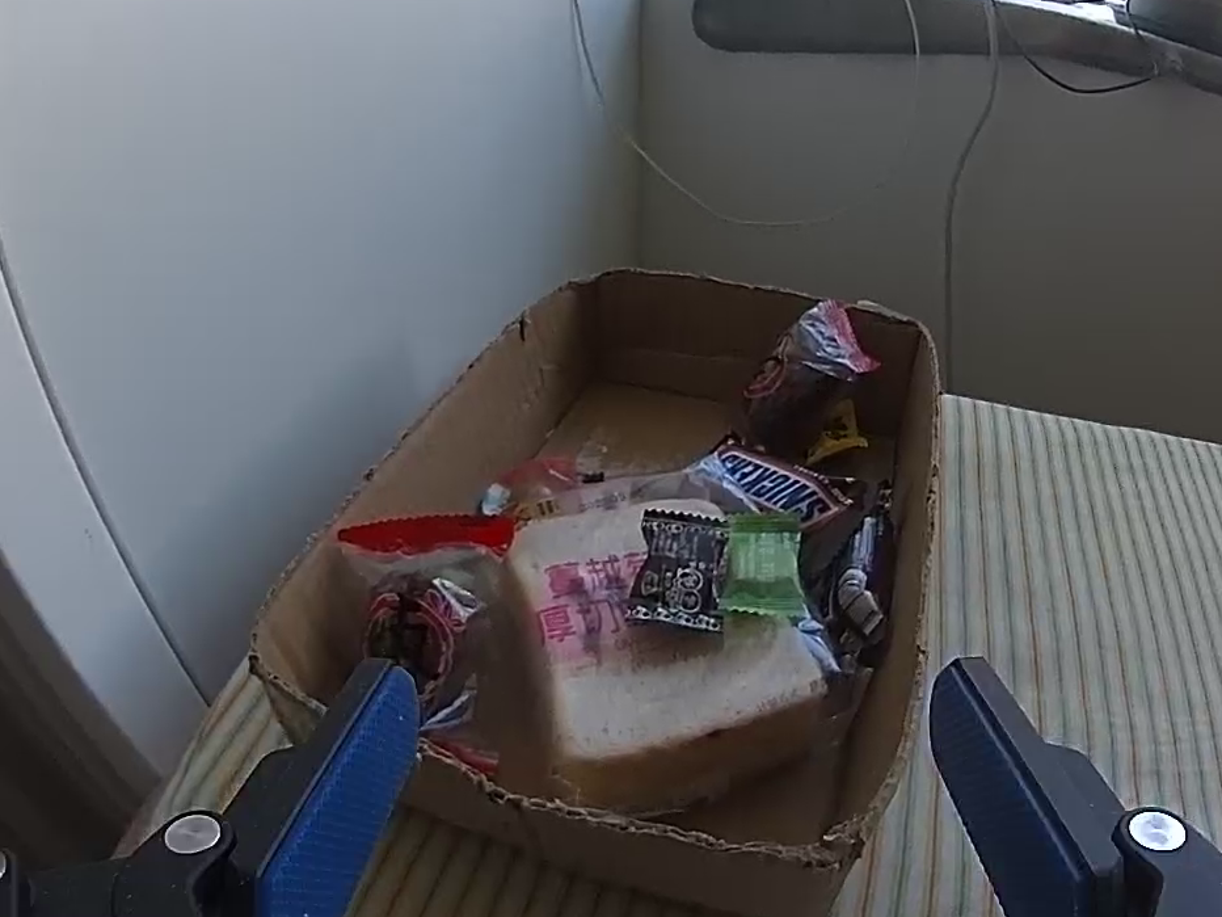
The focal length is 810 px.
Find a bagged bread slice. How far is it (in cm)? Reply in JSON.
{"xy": [649, 715], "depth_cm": 20.6}
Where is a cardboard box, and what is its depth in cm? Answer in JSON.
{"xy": [635, 360], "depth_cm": 39.6}
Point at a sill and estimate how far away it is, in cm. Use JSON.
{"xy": [751, 4], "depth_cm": 61.2}
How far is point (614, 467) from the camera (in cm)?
34.3
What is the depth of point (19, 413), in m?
0.161
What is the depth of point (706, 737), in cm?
20.3
